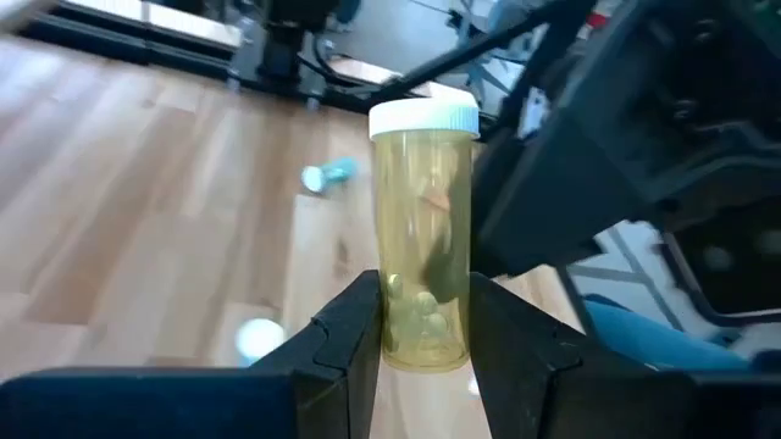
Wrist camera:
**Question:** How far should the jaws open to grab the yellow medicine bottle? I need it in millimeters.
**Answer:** Roughly 22 millimetres.

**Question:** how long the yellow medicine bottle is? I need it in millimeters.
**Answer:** Roughly 63 millimetres.

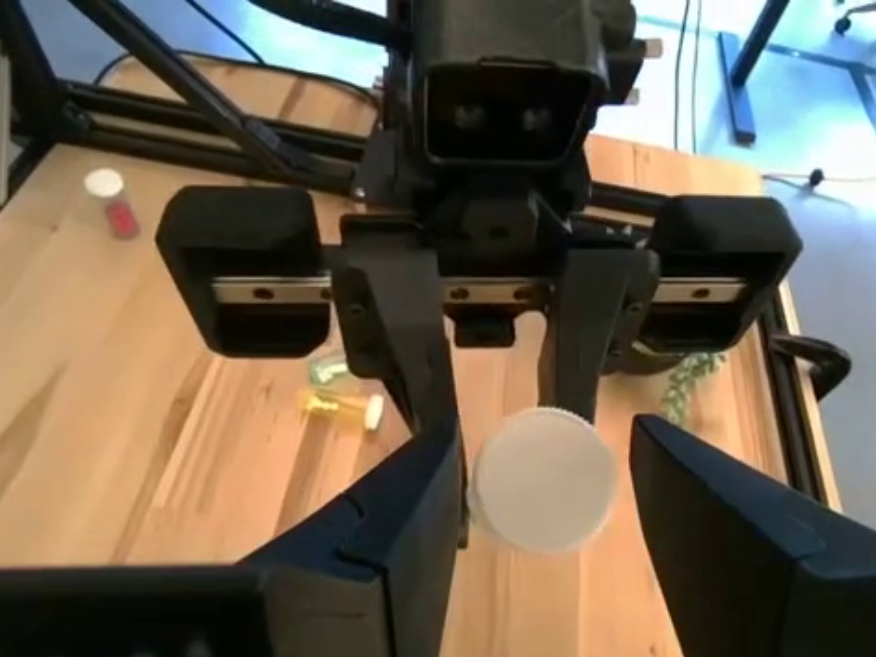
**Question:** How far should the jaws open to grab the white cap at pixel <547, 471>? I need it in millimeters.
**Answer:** Roughly 26 millimetres.

